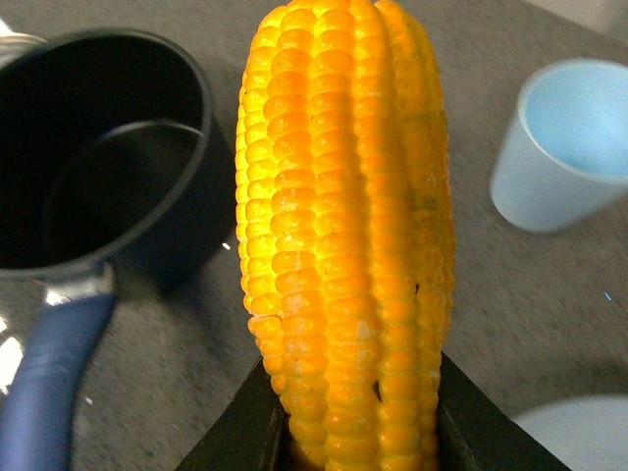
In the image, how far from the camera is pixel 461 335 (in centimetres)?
23.9

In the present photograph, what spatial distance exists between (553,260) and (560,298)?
1.05 inches

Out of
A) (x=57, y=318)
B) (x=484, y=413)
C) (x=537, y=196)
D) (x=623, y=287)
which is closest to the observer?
(x=484, y=413)

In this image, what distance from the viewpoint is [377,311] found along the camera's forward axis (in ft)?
0.22

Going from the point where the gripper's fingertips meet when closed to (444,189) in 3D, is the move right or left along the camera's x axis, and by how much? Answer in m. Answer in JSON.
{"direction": "right", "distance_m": 0.018}

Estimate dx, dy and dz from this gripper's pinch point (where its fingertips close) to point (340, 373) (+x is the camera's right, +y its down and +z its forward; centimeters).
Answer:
(-0.3, 0.0, -3.5)

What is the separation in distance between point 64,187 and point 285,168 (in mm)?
309

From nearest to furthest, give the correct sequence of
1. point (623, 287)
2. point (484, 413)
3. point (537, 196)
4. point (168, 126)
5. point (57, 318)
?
point (484, 413) < point (57, 318) < point (537, 196) < point (623, 287) < point (168, 126)

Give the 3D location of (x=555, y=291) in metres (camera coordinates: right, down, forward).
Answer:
(0.154, 0.033, 0.246)

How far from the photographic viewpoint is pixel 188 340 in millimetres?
253

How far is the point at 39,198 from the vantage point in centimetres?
30.0

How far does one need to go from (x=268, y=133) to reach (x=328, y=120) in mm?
12

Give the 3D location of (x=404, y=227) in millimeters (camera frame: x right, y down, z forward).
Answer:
(16, -2, 70)

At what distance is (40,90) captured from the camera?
0.27 m

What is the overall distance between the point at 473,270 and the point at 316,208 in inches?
8.52

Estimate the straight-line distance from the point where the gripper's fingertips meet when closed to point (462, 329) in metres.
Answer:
0.17

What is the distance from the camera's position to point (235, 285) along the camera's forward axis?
26.6 centimetres

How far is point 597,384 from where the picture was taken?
217 mm

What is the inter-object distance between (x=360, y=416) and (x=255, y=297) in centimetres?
2.8

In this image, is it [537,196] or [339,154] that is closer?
[339,154]

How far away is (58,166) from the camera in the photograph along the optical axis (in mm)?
310

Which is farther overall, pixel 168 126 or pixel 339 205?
pixel 168 126

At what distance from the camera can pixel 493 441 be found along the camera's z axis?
6.1 centimetres

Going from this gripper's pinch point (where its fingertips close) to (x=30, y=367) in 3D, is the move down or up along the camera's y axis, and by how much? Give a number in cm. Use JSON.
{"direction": "down", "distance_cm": 3.0}

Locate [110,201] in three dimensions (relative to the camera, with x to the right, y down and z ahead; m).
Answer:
(-0.160, -0.030, 0.304)

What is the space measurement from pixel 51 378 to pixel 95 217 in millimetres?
170

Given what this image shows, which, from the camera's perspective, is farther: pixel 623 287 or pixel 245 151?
pixel 623 287
